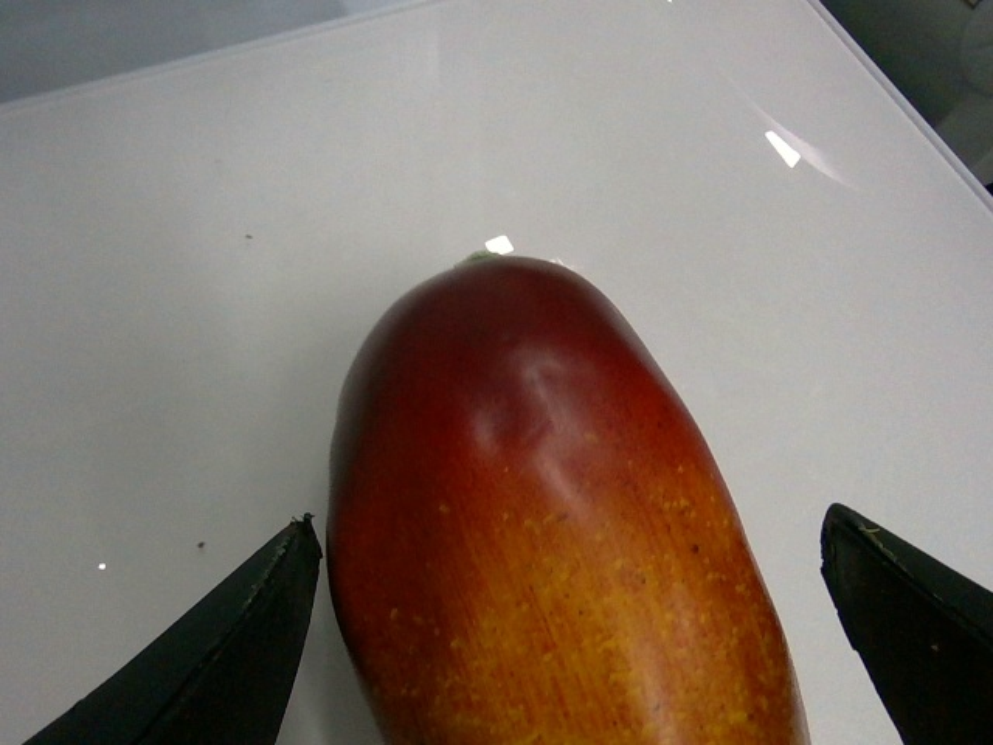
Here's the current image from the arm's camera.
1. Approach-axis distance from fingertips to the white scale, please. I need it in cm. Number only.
8.3
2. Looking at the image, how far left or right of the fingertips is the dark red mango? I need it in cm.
left 0.3
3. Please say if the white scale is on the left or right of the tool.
left
